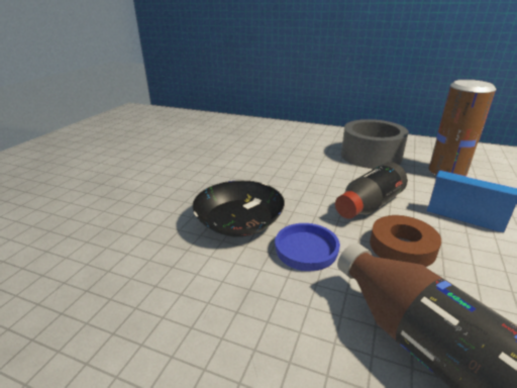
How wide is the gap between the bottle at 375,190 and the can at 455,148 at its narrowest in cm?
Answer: ~9.1 centimeters
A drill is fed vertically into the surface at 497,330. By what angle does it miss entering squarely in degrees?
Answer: ~6 deg
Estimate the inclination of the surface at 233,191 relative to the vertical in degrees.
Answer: ~38 deg
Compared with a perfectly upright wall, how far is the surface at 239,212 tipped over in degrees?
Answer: ~90 deg
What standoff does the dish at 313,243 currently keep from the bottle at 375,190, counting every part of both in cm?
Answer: ~3.7 centimeters
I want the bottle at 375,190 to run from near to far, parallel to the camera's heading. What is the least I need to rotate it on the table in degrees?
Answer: ~48 deg
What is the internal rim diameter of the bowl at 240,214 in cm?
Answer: ~10.6 centimeters
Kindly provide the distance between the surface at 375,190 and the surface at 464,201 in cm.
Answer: ~10.6 centimeters
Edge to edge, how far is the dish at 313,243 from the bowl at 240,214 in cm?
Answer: ~1.1 centimeters
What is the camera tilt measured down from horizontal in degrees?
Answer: ~30 deg
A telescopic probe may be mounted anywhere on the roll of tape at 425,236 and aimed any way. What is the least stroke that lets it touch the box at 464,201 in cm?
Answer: ~5.4 centimeters
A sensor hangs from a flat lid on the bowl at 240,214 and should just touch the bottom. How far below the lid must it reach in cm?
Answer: ~2.1 centimeters
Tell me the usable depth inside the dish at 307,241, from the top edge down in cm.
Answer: ~1.0 centimeters
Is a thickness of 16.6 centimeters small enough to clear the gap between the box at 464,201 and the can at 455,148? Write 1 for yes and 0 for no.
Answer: 0
